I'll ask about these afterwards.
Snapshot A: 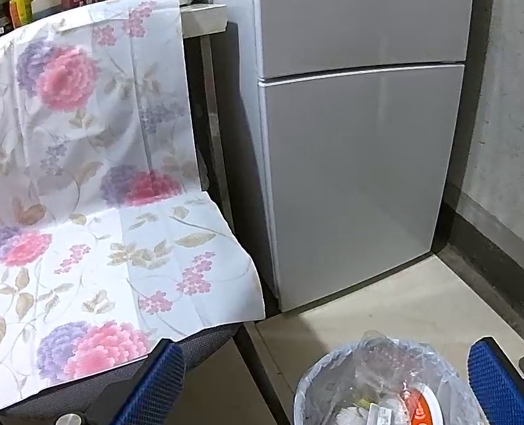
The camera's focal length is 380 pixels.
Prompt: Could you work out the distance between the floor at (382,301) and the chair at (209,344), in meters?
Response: Approximately 0.707 m

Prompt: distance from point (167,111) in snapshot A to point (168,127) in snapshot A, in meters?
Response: Approximately 0.027 m

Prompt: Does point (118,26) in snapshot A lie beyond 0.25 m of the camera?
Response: Yep

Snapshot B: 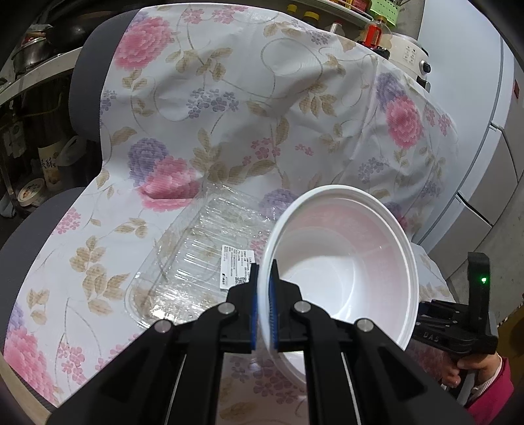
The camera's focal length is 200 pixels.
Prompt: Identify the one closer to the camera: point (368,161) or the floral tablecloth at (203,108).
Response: The floral tablecloth at (203,108)

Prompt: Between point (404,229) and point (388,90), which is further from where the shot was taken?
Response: Point (404,229)

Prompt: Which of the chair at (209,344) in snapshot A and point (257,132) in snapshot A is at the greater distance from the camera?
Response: Point (257,132) in snapshot A

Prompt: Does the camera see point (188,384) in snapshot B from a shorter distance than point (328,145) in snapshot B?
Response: Yep

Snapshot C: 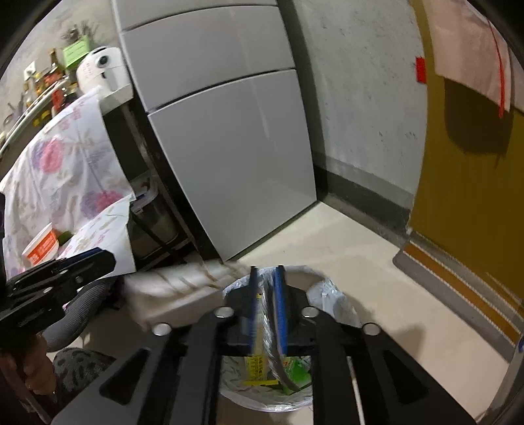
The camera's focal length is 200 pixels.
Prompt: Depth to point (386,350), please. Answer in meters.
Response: Approximately 0.050 m

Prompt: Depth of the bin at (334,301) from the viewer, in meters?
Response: Approximately 0.315 m

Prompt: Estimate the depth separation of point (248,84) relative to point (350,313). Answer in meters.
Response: Approximately 0.203 m

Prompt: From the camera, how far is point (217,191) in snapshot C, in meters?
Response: Approximately 0.610 m

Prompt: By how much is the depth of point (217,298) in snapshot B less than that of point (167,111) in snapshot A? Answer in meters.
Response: 0.425 m

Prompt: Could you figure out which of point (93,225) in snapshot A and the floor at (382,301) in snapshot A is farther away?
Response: The floor at (382,301) in snapshot A

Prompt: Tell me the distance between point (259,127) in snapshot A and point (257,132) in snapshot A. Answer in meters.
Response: Approximately 0.024 m

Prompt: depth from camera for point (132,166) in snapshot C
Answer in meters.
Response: Approximately 0.623 m

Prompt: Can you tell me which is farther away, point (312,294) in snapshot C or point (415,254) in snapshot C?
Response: Point (415,254) in snapshot C

